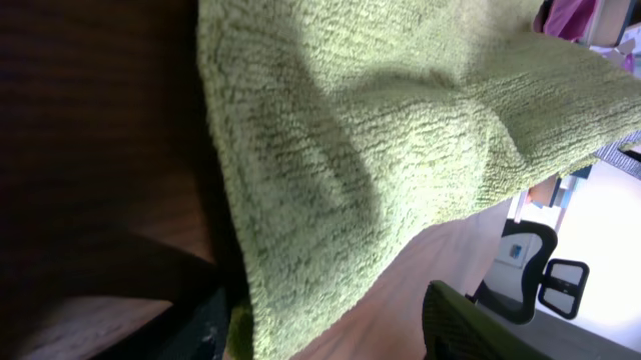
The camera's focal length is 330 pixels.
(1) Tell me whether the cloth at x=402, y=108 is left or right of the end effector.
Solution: Right
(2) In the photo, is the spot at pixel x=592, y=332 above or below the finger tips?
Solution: Below
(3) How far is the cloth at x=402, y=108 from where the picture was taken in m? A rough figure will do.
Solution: Roughly 0.12 metres
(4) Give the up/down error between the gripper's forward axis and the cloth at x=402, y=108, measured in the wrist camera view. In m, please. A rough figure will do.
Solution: Up: 0.04 metres
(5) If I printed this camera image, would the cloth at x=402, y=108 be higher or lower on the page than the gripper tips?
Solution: Higher
